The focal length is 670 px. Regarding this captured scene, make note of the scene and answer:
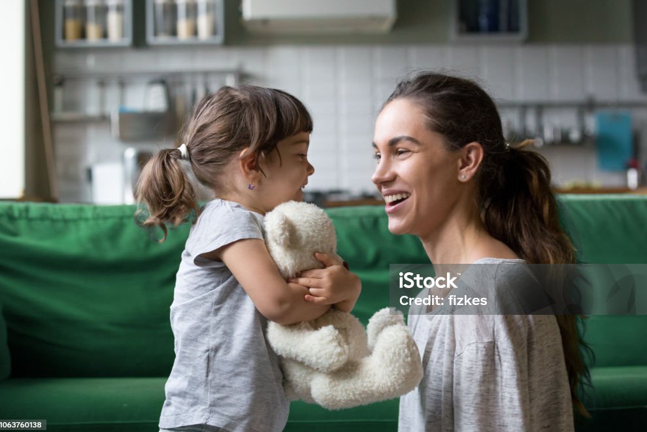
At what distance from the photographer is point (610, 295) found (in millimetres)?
1264

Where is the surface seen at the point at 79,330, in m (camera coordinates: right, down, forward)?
(-0.65, 0.30, 1.79)

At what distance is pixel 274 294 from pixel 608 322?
121 cm

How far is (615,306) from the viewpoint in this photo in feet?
4.31

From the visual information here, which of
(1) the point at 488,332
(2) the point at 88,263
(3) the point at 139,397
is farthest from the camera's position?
(2) the point at 88,263

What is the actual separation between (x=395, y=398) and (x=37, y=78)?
399cm

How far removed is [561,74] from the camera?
4.87 metres

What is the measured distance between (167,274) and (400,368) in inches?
41.2

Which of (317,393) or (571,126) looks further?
(571,126)

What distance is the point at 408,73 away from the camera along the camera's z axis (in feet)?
4.40

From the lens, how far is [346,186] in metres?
4.82

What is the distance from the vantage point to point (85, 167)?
471cm

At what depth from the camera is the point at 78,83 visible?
15.5 ft

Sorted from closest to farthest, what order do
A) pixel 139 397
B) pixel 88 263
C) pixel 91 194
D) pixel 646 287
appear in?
pixel 646 287, pixel 139 397, pixel 88 263, pixel 91 194

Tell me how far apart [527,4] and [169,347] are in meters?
4.06

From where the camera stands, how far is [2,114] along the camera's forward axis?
4317mm

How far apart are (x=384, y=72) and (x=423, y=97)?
3777mm

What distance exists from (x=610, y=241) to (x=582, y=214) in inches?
4.1

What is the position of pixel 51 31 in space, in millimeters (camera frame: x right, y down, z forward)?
(-1909, -1298, 4719)

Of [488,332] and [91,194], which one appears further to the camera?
[91,194]

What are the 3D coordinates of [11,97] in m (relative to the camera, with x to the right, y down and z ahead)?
(-2.01, -0.76, 4.33)

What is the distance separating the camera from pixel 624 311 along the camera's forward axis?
55.6 inches

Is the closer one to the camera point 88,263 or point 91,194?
point 88,263
